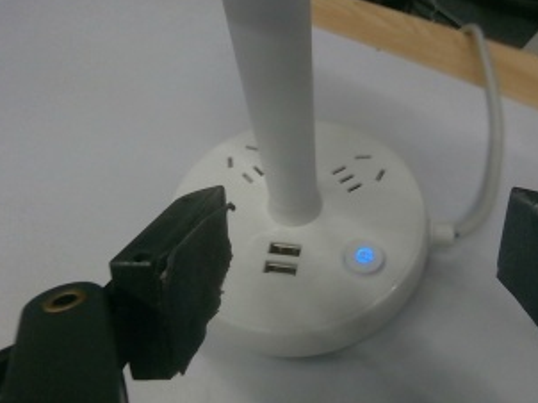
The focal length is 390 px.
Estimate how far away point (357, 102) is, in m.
0.26
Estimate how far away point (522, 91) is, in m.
0.30
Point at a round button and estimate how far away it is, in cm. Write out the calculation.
Pixel: (364, 254)
Endpoints: (344, 257), (383, 257)
Size in the image = 383 − 344 = 39 px
Actual size ≈ 1.6 cm
Distance from the camera = focal length × actual size ÷ size in the image = 390 × 1.6 ÷ 39 = 16.0 cm
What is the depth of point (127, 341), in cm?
6.7
